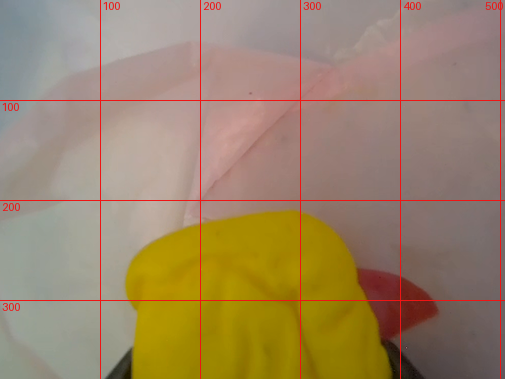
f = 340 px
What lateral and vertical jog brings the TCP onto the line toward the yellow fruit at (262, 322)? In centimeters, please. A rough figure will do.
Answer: right: 0 / up: 2
